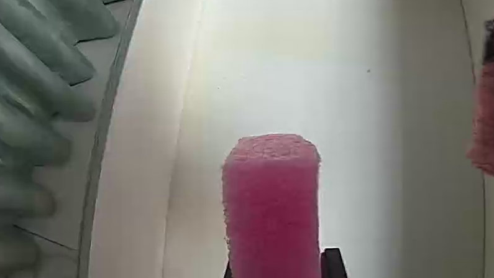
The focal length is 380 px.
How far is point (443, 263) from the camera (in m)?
0.211
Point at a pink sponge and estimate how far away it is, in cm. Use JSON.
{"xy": [269, 174], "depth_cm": 7.9}
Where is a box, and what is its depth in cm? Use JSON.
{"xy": [325, 9], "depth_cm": 25.1}
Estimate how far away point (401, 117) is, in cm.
23.3
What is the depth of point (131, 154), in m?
0.156
